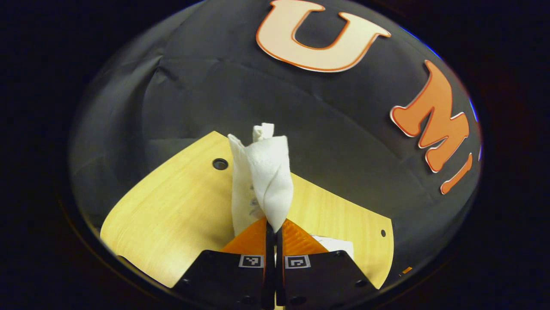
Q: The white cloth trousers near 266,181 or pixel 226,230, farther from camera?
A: pixel 226,230
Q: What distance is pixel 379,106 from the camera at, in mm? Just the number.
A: 255
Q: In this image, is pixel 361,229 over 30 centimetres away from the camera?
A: Yes
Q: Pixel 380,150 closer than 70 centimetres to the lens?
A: Yes
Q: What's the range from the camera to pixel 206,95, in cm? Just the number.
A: 41.7
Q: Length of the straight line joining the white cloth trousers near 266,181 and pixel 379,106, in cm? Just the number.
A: 35.6
